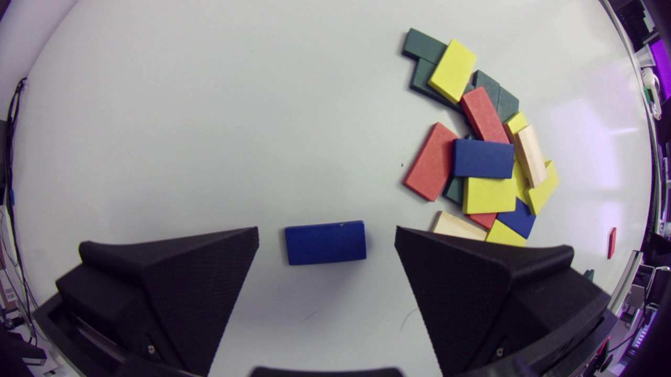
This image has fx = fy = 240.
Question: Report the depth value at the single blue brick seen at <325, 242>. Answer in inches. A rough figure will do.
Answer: That's 5 inches.

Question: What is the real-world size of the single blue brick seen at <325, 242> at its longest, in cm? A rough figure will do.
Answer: 4 centimeters or so.

